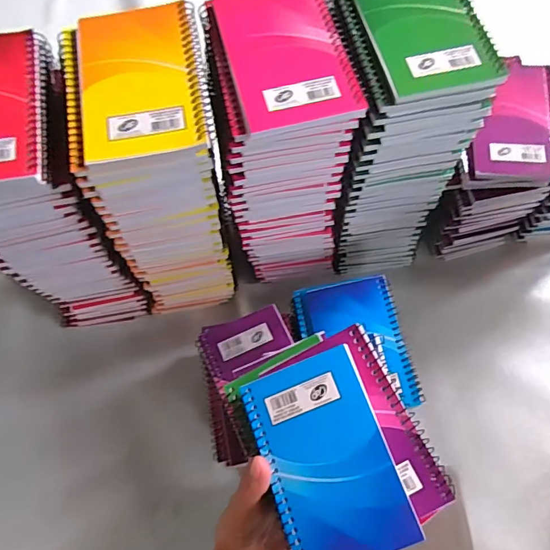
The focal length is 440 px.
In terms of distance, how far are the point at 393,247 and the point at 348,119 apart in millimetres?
222

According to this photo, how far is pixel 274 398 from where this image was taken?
0.305 m

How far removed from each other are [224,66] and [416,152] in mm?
161

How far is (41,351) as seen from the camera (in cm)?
55.0

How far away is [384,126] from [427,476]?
24.7 centimetres

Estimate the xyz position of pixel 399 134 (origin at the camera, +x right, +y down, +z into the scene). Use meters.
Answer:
(0.096, -0.106, 0.338)

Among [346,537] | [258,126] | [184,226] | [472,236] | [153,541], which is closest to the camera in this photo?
[346,537]

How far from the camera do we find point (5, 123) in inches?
12.83

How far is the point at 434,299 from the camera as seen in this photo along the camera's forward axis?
0.534 meters

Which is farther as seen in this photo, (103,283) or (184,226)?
(103,283)

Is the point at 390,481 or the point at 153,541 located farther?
the point at 153,541

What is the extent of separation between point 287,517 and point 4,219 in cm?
30.6

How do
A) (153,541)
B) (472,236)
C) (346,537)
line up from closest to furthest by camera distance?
(346,537) < (153,541) < (472,236)

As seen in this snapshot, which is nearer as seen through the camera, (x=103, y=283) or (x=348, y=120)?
(x=348, y=120)

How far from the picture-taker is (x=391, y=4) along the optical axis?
34.1 centimetres

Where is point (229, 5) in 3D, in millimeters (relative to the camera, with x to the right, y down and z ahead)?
(-33, -202, 353)

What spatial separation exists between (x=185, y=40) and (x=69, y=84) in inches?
3.53

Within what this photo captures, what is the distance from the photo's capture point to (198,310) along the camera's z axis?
552 millimetres

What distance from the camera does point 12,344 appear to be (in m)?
0.564

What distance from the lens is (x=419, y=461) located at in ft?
0.899

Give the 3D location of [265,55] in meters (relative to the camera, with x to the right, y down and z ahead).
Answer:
(-0.006, -0.156, 0.330)

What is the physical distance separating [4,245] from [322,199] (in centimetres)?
27.4

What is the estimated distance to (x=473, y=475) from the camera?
1.470ft
